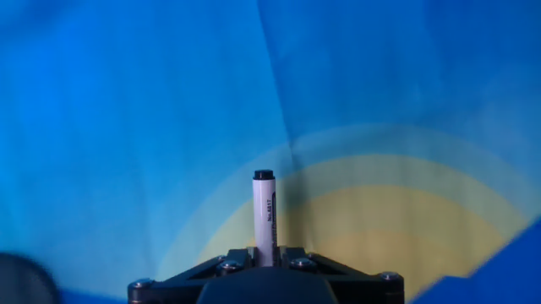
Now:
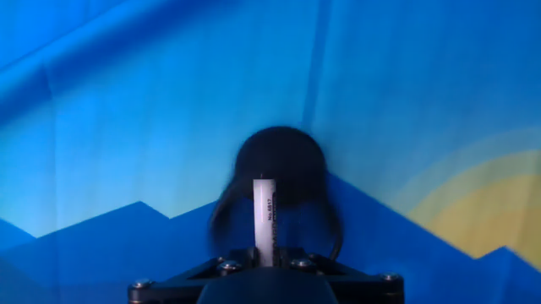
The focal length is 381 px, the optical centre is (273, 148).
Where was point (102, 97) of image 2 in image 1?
out of view
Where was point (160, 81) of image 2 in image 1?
out of view
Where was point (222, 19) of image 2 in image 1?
out of view
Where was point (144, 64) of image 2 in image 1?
out of view
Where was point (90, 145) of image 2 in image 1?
out of view
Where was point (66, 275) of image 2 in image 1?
out of view
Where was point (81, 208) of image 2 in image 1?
out of view
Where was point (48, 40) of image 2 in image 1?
out of view
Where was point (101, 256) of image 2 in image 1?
out of view
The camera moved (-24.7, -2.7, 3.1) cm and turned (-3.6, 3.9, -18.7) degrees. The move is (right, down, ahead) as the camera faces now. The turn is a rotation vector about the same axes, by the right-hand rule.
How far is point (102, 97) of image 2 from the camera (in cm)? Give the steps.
In image 1: out of view, so can't triangulate
Depth ≈ 33.1 cm
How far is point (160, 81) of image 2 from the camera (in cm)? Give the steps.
In image 1: out of view, so can't triangulate
Depth ≈ 33.0 cm
